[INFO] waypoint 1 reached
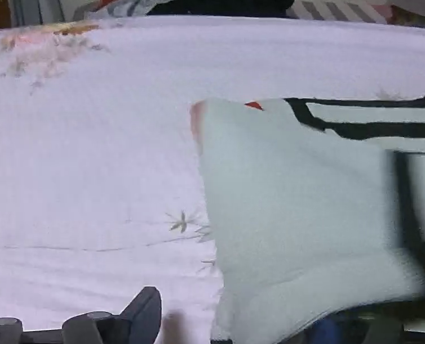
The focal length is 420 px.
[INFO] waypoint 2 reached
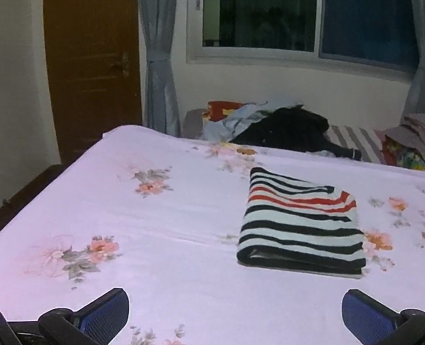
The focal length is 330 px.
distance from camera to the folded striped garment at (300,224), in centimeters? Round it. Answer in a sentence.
It's 55 cm away.
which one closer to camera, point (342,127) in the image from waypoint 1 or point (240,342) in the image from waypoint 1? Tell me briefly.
Closer: point (240,342) in the image from waypoint 1
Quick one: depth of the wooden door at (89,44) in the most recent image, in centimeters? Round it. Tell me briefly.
207 cm.
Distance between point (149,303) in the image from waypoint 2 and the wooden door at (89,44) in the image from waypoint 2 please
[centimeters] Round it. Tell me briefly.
~214 cm
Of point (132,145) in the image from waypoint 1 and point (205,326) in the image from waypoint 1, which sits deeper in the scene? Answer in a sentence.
The farther one is point (132,145) in the image from waypoint 1.
